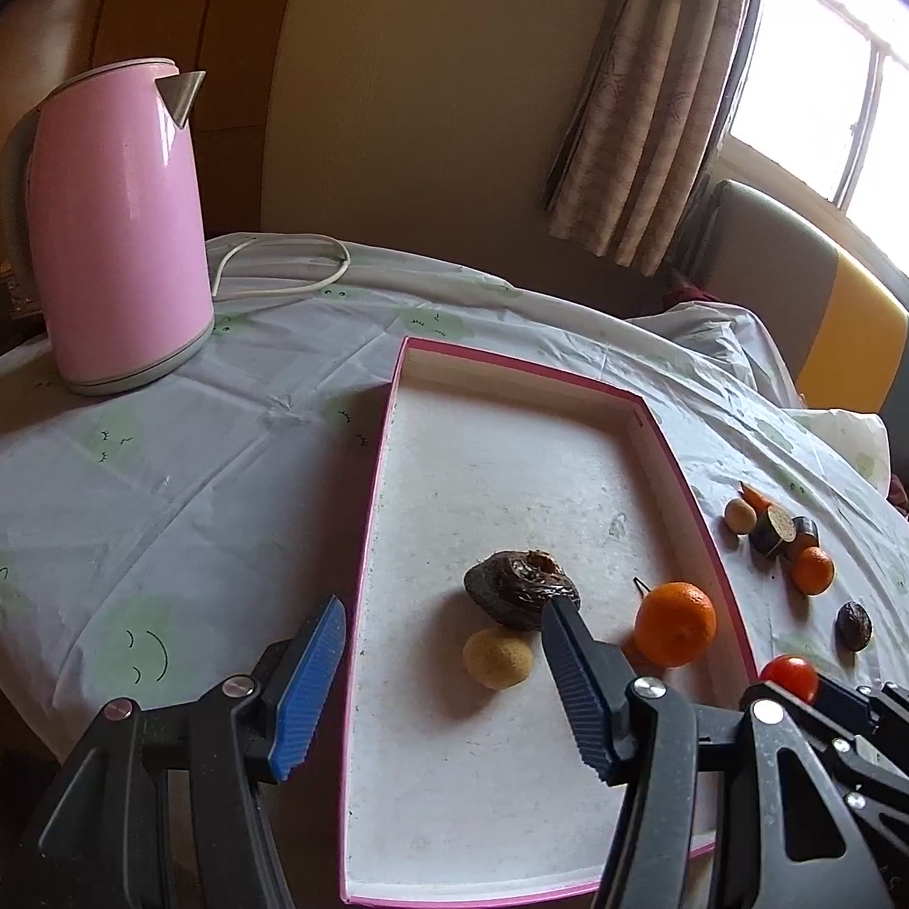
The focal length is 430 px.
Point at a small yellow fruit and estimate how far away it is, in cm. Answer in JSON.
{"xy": [496, 654], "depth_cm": 15.2}
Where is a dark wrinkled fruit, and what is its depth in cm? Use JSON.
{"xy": [512, 585], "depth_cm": 16.0}
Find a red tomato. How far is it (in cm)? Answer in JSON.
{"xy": [791, 673], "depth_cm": 12.5}
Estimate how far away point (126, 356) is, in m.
0.230
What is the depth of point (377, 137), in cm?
102.8
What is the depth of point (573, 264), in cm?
112.1
